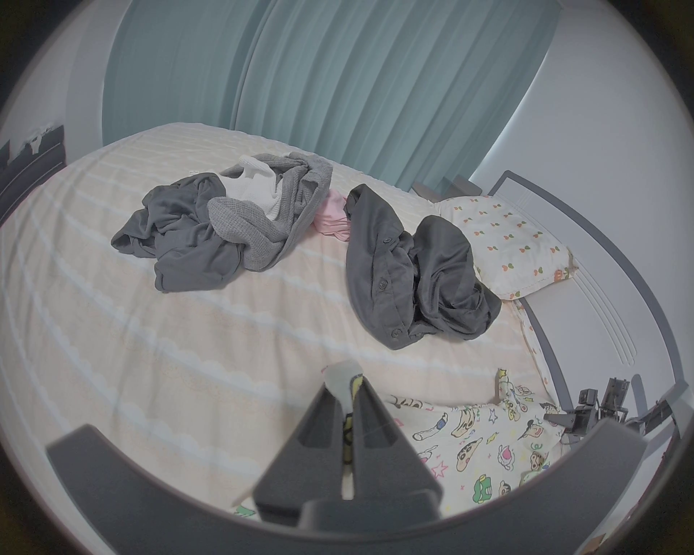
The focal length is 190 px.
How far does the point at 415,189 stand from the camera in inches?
47.88

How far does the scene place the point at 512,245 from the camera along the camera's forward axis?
0.571 metres

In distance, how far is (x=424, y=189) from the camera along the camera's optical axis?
49.08 inches

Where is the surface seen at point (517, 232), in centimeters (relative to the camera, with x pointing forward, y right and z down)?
(60.1, 71.1, -18.8)

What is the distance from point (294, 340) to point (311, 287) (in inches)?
3.45

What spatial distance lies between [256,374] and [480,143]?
1701 millimetres

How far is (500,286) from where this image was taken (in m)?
0.516

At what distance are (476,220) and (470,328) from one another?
69.2cm

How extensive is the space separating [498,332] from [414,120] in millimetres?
1236

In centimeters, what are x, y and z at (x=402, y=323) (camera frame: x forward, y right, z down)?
(23.5, 7.2, 6.0)

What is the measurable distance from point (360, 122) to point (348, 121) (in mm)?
73

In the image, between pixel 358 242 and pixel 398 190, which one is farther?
pixel 398 190

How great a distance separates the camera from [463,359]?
291mm

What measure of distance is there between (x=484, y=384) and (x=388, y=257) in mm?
295

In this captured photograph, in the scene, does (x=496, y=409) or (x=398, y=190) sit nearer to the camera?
(x=496, y=409)

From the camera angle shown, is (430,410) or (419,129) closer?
(430,410)

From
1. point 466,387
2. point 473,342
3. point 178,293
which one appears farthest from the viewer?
point 473,342

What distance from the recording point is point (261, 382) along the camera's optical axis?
0.543 feet

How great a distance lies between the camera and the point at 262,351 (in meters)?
0.188

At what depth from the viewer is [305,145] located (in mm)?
1015

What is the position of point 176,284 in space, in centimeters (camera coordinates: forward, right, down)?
(17.5, -20.0, 0.7)

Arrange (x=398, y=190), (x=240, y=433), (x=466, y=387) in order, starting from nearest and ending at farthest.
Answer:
(x=240, y=433)
(x=466, y=387)
(x=398, y=190)

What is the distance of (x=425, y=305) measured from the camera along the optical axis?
0.865ft
